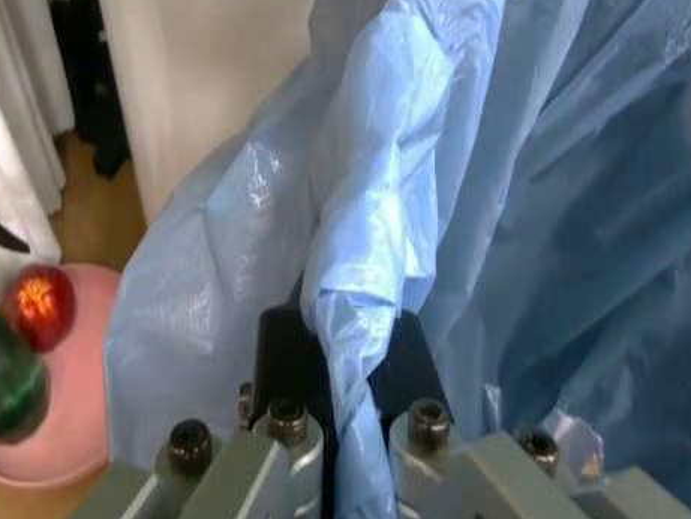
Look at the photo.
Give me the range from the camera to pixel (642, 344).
0.232 m.
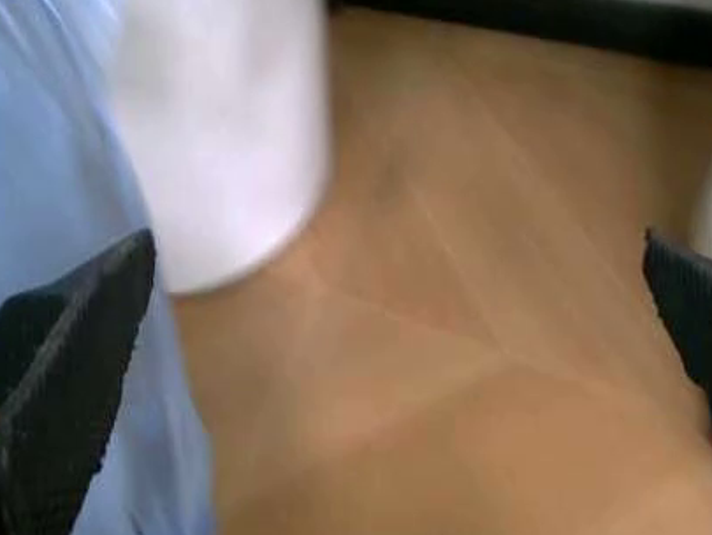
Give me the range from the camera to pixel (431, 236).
0.632 m.
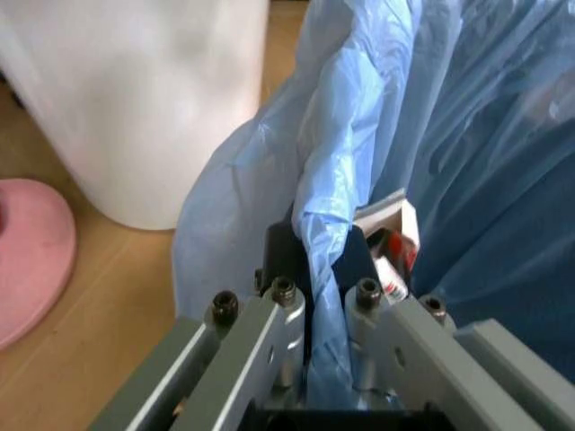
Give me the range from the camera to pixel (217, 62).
0.323 m.
